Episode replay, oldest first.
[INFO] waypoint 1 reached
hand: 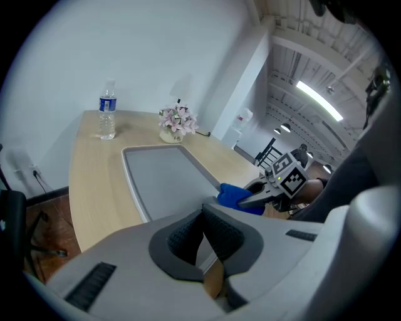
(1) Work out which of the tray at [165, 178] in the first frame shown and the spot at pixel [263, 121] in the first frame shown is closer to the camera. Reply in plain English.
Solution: The tray at [165, 178] in the first frame shown, I think.
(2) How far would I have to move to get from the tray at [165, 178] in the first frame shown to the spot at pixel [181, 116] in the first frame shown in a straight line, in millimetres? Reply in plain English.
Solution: Approximately 268 mm.
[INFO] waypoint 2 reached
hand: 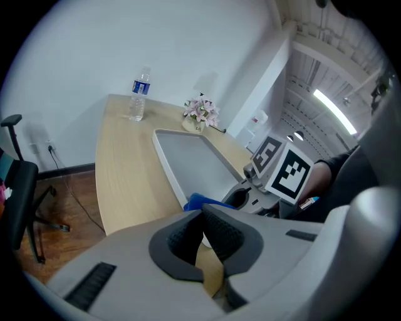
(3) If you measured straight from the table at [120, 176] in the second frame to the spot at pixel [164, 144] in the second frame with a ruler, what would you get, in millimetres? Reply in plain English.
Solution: approx 171 mm
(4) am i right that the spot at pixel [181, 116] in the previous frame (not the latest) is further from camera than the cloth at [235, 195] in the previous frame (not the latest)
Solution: Yes
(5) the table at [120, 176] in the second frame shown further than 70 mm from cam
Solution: Yes
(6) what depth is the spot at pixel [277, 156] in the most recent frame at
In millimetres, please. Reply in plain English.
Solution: Roughly 96 mm from the viewpoint.
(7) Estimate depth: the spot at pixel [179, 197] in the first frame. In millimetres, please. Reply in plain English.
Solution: I'd estimate 244 mm.
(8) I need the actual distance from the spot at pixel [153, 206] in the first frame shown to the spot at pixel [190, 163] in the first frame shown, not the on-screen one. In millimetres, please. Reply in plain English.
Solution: About 222 mm apart.
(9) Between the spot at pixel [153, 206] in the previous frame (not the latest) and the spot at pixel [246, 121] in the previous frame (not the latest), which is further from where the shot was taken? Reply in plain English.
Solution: The spot at pixel [246, 121] in the previous frame (not the latest) lies farther out.
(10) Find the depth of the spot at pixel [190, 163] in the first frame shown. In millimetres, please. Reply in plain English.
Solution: The depth is 383 mm.
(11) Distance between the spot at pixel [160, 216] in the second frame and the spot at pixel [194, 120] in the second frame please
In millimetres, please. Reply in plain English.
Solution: It comes to 443 mm.
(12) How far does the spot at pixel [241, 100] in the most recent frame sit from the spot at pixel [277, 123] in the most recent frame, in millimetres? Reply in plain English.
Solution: Estimated: 4542 mm.
